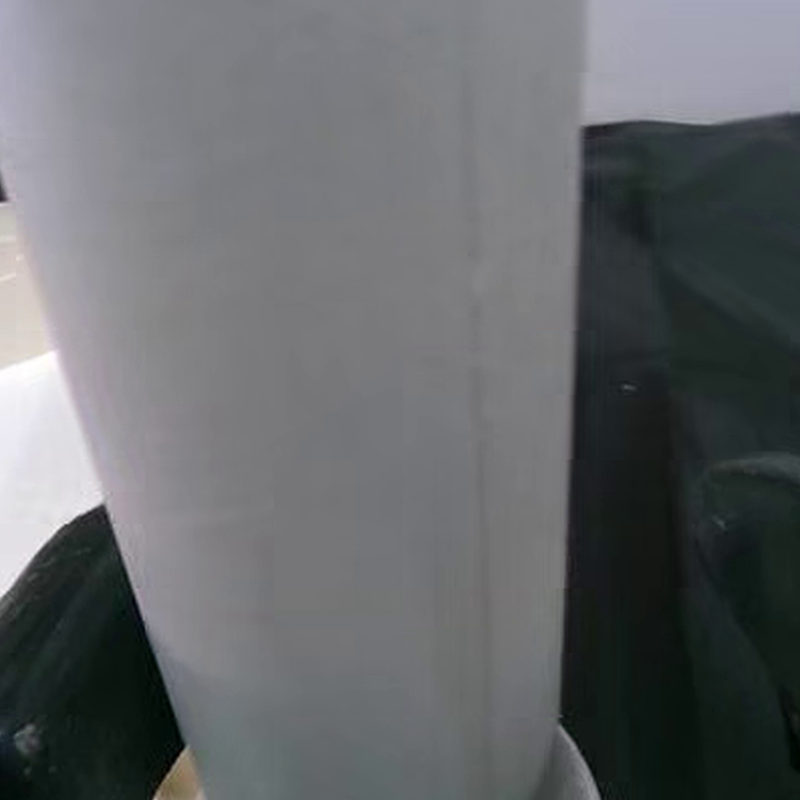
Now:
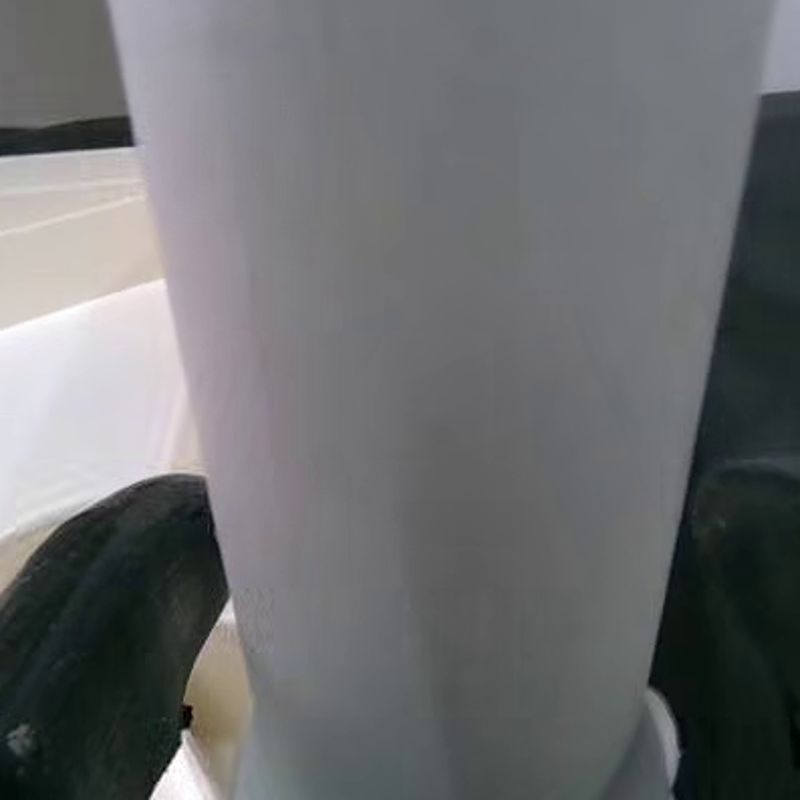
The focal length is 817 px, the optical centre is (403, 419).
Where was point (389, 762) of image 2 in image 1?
out of view
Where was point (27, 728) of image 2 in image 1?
on the gripper
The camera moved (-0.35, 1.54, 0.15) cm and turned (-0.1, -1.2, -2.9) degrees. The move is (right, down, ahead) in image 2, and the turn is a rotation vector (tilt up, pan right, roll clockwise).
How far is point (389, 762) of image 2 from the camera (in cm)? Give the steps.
Match in image 1: out of view, so can't triangulate
Estimated depth ≈ 7.0 cm
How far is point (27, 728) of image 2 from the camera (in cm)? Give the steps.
Match in image 1: it moves with the camera, so can't triangulate
Estimated depth ≈ 5.9 cm
